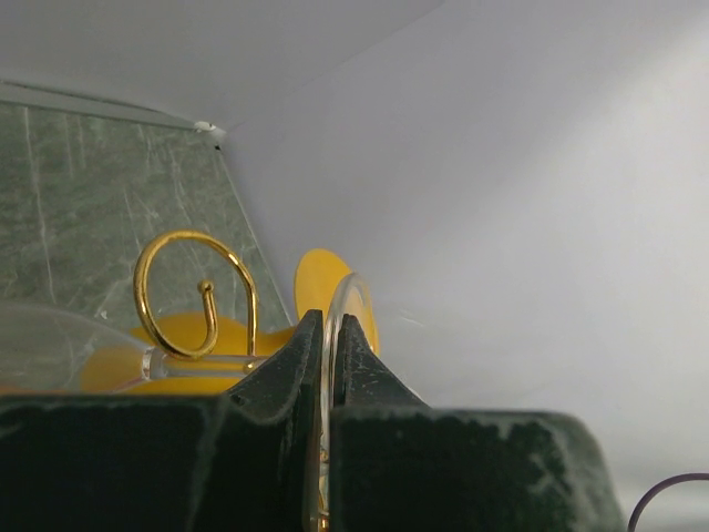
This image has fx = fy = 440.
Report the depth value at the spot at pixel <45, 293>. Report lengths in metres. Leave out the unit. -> 0.437
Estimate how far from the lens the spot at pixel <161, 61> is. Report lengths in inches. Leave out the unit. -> 21.8
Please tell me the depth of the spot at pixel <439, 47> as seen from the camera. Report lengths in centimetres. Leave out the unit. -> 68.3
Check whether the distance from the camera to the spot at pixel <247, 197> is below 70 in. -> Yes
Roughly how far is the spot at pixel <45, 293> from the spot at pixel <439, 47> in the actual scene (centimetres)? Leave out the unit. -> 63.6
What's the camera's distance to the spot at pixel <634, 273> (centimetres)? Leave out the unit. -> 66.7
